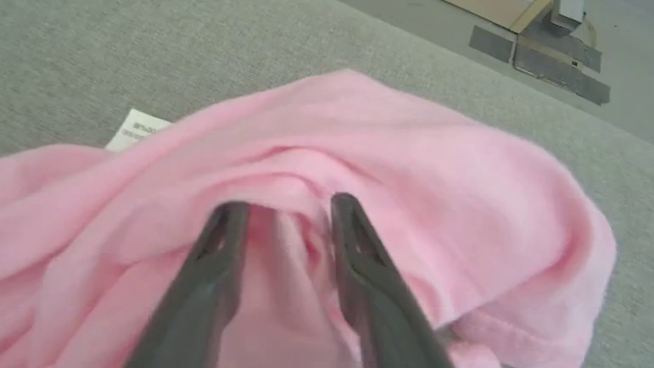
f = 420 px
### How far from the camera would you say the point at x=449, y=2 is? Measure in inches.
about 29.0 inches

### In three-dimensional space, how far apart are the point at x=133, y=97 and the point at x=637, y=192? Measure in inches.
about 9.4 inches

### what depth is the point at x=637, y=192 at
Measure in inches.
about 8.7 inches

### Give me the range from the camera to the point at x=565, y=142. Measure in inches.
about 8.7 inches

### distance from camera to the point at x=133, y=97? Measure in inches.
about 6.6 inches

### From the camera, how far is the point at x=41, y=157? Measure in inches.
about 4.6 inches

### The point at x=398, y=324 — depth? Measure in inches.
about 2.7 inches

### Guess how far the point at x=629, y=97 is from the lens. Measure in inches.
about 30.7 inches

